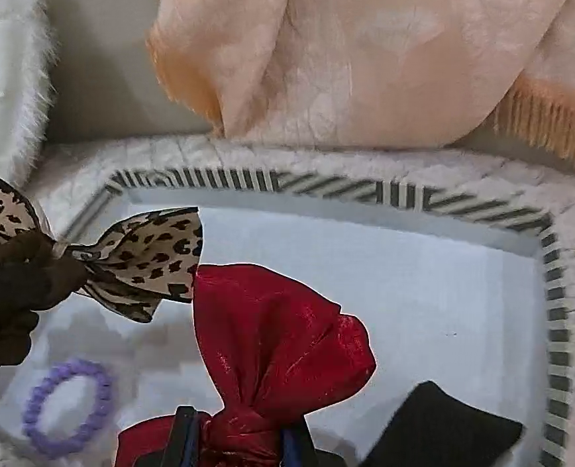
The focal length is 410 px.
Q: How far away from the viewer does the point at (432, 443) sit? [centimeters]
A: 14 cm
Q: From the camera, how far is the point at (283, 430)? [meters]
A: 0.11 m
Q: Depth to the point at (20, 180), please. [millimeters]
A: 409 mm
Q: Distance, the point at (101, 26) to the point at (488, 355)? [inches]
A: 20 in
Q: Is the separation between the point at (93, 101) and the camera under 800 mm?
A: yes
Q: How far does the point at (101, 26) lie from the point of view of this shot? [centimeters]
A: 41 cm
